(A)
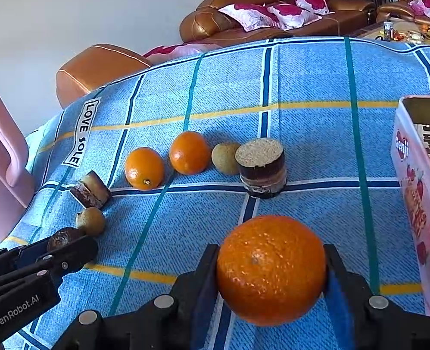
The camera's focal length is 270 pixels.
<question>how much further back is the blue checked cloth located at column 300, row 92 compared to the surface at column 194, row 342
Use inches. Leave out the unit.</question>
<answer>5.8</answer>
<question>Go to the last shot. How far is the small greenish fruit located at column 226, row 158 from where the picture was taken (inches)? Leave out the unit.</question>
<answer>7.7</answer>
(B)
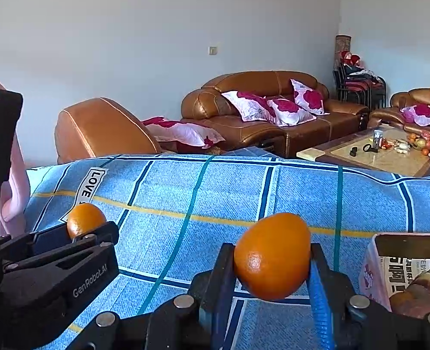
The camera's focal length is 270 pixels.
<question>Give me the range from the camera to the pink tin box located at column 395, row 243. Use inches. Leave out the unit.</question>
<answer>7.3</answer>
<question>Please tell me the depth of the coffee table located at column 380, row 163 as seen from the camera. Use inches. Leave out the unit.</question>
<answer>48.3</answer>
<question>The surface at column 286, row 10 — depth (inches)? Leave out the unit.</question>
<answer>113.5</answer>
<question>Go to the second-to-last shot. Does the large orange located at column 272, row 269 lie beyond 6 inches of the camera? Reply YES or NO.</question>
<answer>NO</answer>
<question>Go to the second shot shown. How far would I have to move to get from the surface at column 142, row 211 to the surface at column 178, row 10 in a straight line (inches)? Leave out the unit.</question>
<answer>97.0</answer>
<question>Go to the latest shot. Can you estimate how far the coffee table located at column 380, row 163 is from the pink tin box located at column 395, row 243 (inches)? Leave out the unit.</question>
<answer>50.4</answer>
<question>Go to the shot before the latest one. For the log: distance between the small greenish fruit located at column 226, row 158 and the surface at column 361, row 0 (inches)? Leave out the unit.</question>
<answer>136.4</answer>
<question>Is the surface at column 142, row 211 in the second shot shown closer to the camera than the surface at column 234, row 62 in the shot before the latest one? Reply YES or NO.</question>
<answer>NO</answer>
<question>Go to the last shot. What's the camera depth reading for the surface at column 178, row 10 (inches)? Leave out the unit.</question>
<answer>84.9</answer>
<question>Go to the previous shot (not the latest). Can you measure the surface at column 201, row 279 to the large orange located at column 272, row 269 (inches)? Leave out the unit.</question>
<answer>1.0</answer>
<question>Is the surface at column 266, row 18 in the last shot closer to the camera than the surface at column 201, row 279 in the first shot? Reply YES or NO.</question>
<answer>NO</answer>
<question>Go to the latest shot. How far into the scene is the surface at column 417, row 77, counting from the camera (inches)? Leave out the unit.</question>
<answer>111.4</answer>
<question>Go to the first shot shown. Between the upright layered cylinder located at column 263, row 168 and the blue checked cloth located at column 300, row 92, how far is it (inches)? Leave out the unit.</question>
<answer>3.8</answer>
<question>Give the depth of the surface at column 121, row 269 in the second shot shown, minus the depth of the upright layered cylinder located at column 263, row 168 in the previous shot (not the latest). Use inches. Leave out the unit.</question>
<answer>3.1</answer>
